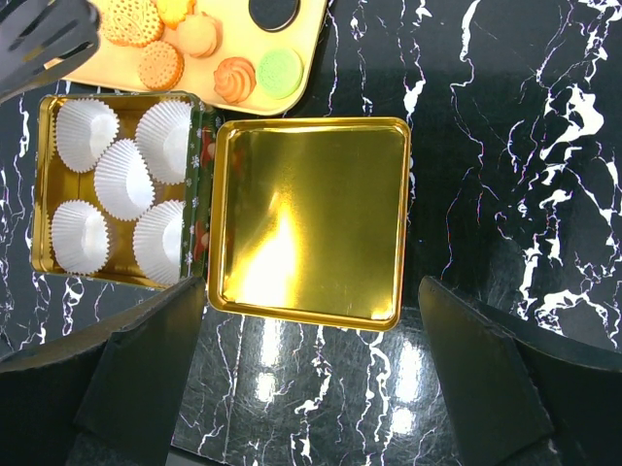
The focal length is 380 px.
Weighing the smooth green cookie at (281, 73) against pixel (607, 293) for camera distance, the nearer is pixel (607, 293).
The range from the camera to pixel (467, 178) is 30.3cm.
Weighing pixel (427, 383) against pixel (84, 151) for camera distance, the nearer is pixel (427, 383).
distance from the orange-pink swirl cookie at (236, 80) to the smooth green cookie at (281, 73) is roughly 4.1cm
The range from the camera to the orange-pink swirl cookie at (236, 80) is 34.0cm.
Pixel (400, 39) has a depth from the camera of 31.6cm.
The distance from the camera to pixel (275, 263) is 34.6cm.
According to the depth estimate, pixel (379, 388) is 32.4cm from the camera.
